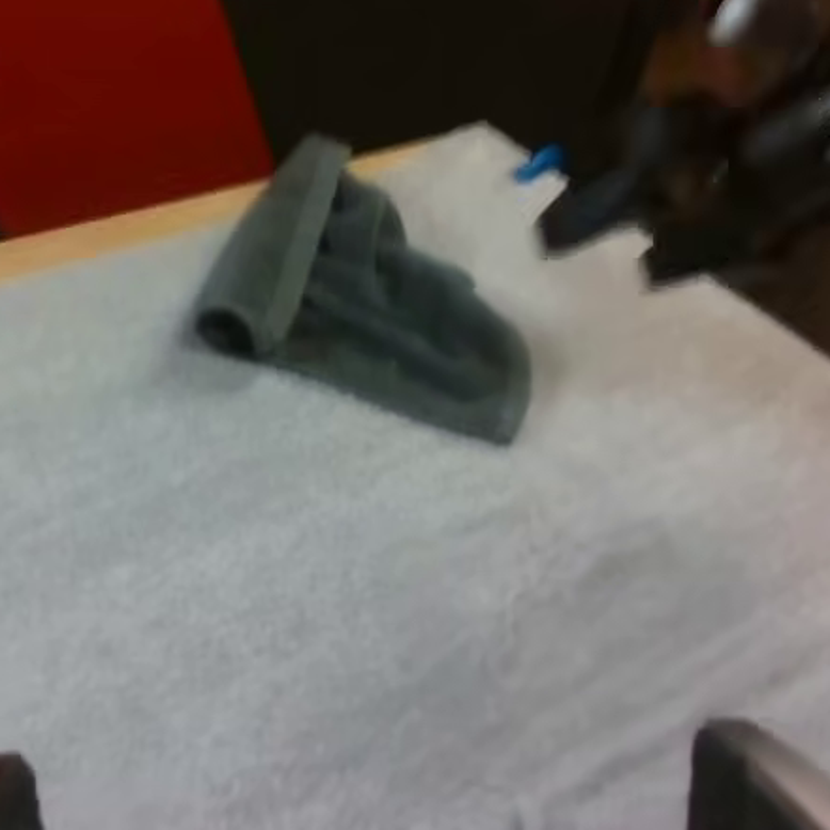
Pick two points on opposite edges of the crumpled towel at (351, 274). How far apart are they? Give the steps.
Real span ≈ 17.5 cm
Edges: (233, 230), (522, 338)
Span in the image = √((522 − 233)² + (338 − 230)²) = 309 px
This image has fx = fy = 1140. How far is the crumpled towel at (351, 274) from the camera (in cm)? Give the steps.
Distance = focal length × real span ÷ span in the image = 1140 × 17.5 ÷ 309 = 64.6 cm
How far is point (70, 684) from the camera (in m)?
0.44
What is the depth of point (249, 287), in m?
0.62
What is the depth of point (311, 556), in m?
0.50
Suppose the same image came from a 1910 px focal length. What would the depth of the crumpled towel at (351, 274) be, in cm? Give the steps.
Distance = focal length × real span ÷ span in the image = 1910 × 17.5 ÷ 309 = 108.2 cm
